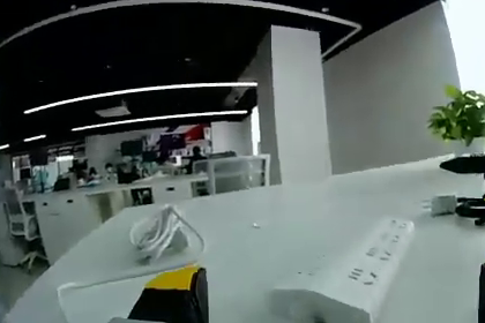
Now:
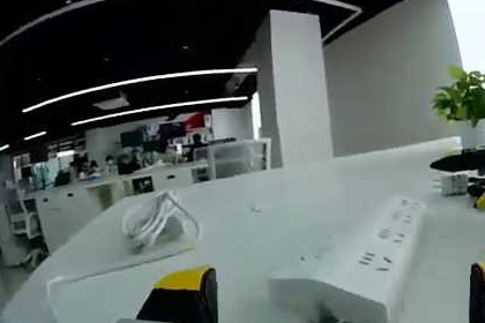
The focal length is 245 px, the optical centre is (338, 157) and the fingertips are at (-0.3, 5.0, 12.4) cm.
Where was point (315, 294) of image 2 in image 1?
[309, 303]
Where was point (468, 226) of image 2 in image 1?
[453, 244]
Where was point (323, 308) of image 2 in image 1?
[316, 315]
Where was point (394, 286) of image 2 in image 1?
[378, 298]
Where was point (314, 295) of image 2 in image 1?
[308, 304]
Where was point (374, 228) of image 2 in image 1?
[364, 247]
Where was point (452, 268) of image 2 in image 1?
[434, 283]
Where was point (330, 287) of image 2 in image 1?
[322, 296]
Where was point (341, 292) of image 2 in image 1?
[332, 301]
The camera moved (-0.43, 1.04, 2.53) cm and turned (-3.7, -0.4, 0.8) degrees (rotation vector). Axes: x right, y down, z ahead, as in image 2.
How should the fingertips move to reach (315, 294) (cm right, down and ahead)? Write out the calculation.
Same point in image 1: (309, 303)
Lens distortion: too large to triangulate
Depth: about 14.7 cm
Right of the camera: about -1.5 cm
Down from the camera: about 9.3 cm
From the fingertips = (right, down, depth) - fingertips = (-1.5, 9.3, 14.7) - (-0.3, 5.0, 12.4) = (-1.2, 4.3, 2.3) cm
Between the fingers? no
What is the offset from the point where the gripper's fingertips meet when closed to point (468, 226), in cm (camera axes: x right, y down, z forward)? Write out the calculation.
Same point in image 1: (453, 244)
Lens distortion: too large to triangulate
Depth: about 25.7 cm
Right of the camera: about 15.7 cm
Down from the camera: about 8.4 cm
From the fingertips = (right, down, depth) - fingertips = (15.7, 8.4, 25.7) - (-0.3, 5.0, 12.4) = (16.0, 3.4, 13.3) cm
Between the fingers? no
